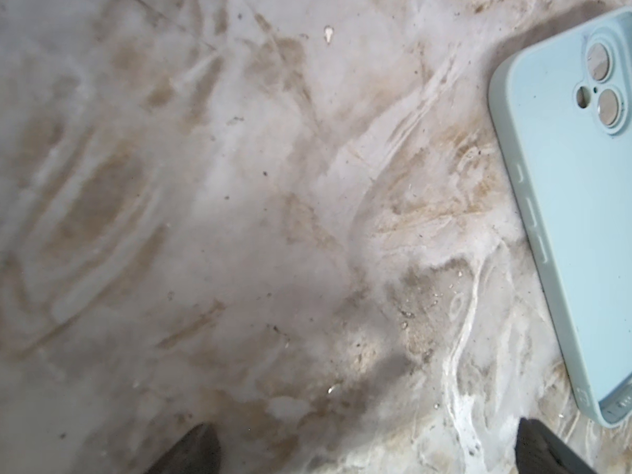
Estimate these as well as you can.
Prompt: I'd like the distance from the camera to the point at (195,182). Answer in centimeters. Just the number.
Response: 10

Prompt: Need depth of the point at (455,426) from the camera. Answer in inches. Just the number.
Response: 5

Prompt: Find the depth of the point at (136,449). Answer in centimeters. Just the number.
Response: 10

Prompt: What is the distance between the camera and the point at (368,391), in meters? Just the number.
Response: 0.11

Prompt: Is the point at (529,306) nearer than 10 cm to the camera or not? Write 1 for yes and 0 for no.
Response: 0

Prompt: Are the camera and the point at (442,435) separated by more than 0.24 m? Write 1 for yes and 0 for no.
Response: 0

